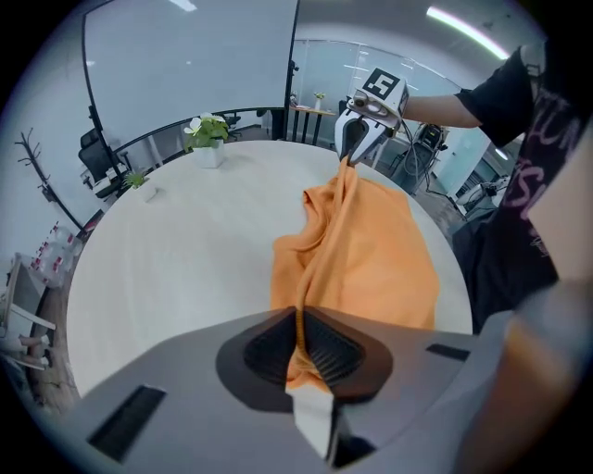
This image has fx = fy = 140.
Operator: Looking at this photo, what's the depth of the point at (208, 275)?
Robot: 0.177 meters
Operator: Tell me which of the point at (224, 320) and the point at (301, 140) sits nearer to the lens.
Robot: the point at (224, 320)
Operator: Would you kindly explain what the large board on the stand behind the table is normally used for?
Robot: It is normally used for writing or drawing on so that people in a room can see.
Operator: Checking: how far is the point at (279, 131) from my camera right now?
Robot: 2.414 meters
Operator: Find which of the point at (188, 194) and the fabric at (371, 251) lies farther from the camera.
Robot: the point at (188, 194)
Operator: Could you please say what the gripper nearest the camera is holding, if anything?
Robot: Part of an orange cloth
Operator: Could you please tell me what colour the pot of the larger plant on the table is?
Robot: The pot is white.
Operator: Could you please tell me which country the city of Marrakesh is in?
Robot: Morocco
